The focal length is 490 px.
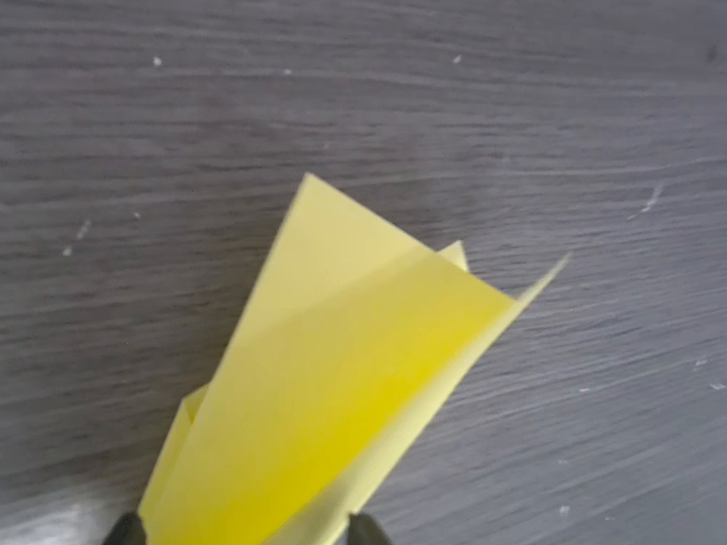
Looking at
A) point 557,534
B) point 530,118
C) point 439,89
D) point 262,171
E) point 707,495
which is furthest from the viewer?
point 707,495

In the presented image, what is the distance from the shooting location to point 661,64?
21.8cm

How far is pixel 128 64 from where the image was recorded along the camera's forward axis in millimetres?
106

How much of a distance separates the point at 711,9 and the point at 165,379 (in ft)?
0.830

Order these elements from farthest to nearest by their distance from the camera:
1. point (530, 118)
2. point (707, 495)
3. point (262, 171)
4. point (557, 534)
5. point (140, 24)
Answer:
point (707, 495) > point (557, 534) > point (530, 118) > point (262, 171) > point (140, 24)

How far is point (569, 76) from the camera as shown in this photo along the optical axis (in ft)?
0.623

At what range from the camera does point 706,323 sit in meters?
0.248

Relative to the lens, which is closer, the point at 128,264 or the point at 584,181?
the point at 128,264

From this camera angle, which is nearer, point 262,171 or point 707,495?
point 262,171

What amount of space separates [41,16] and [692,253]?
252 millimetres

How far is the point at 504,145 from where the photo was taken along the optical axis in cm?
17.5

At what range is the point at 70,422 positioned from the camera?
105 millimetres

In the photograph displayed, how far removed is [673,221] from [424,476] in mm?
144

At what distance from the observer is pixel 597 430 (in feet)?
0.706

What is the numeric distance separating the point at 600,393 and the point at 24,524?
201mm

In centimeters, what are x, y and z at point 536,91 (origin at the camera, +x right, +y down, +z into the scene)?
(5.5, -5.8, 18.2)

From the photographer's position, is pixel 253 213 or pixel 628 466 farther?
pixel 628 466

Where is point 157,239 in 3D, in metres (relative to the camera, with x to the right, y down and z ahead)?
(-0.052, -0.008, 0.113)

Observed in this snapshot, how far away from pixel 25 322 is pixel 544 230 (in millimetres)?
167

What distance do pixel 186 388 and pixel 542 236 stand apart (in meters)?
0.132

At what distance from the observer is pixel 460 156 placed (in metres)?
0.165

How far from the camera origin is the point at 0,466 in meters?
0.097

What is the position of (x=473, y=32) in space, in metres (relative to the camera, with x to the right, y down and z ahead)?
(0.032, -0.071, 0.164)
